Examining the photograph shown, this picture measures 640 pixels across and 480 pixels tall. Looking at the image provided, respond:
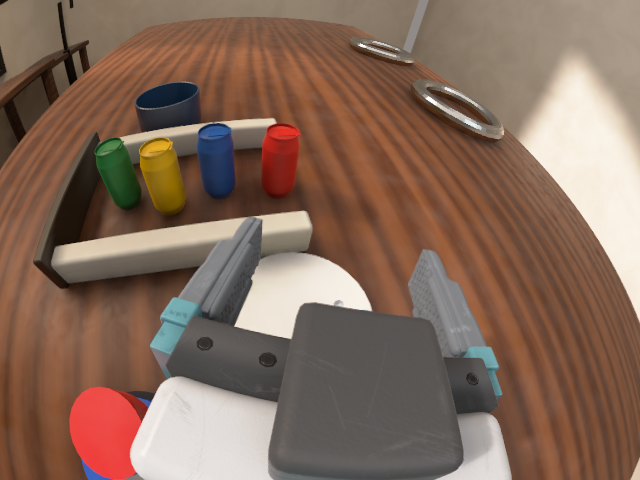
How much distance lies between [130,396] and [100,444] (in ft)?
0.100

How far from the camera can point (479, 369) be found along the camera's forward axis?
0.067 meters

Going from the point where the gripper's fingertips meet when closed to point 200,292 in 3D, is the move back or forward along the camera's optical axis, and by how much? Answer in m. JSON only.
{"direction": "back", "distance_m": 0.066}

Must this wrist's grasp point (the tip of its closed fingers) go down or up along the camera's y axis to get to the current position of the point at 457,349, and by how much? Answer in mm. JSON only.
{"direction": "down", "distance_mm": 34}

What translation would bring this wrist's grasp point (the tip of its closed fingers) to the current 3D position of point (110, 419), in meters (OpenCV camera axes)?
(-0.103, 0.070, -0.086)

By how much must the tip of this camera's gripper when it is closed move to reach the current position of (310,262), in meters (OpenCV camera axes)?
(-0.021, 0.014, 0.103)

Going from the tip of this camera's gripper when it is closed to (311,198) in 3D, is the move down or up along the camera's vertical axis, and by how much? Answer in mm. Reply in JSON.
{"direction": "up", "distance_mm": 59}

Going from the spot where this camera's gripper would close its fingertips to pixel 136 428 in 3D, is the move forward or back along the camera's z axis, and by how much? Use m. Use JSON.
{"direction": "back", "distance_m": 0.085}

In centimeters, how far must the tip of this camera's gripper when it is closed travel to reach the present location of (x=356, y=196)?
19.6

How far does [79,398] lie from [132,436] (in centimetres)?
3.3

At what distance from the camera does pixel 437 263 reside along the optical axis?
5.41 inches

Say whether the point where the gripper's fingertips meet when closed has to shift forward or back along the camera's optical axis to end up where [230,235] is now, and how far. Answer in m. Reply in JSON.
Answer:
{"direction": "forward", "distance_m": 0.065}

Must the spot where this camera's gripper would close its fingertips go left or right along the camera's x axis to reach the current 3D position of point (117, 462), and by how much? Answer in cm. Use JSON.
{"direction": "left", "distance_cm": 9.8}

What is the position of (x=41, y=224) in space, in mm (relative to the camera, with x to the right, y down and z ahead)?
(-379, -21, 220)

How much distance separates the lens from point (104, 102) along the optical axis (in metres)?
0.415

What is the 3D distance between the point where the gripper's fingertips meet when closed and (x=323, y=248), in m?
0.124

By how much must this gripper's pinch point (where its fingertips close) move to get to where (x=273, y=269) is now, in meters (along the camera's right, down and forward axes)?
(-0.056, 0.020, 0.091)

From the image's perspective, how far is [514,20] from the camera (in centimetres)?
143.2

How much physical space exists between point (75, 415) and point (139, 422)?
1.46 inches

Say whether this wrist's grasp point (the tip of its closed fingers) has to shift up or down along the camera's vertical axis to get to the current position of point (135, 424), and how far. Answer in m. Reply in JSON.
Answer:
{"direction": "down", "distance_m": 0.070}
